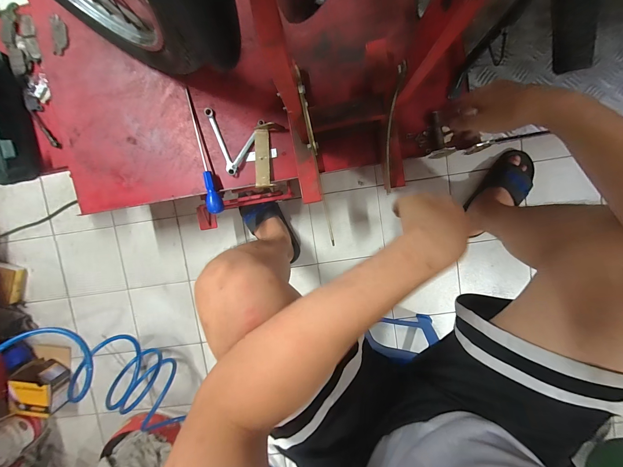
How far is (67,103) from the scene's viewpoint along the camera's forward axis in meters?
0.58

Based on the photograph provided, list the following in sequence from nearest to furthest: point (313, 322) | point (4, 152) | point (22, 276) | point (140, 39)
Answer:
point (313, 322) < point (140, 39) < point (4, 152) < point (22, 276)

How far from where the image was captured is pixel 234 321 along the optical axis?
0.864 ft

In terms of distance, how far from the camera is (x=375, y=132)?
0.54 m

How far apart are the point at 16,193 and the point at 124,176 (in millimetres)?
506

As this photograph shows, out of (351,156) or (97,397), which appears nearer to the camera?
(351,156)

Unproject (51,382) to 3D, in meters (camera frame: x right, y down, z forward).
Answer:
(-0.767, 0.440, 0.792)

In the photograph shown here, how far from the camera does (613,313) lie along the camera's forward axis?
27.0cm

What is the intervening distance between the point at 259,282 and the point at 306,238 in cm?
51.2

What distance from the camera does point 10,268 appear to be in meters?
0.81

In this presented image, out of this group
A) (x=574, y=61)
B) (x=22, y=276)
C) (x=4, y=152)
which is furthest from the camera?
(x=22, y=276)

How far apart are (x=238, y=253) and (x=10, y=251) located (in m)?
0.93

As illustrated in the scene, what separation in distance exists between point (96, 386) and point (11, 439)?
0.686 ft

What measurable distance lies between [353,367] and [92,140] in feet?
2.31

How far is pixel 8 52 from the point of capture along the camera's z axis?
22.23 inches

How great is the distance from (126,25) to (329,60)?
1.267 ft

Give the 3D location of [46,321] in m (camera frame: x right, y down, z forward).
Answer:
(-0.812, 0.269, 0.822)

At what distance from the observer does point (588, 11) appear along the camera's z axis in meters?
0.32

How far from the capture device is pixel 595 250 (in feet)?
1.03

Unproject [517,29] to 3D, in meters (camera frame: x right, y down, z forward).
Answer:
(0.410, -0.405, 0.534)

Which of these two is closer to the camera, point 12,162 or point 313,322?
point 313,322

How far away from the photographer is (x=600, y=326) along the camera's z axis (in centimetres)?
28.0

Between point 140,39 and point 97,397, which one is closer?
point 140,39
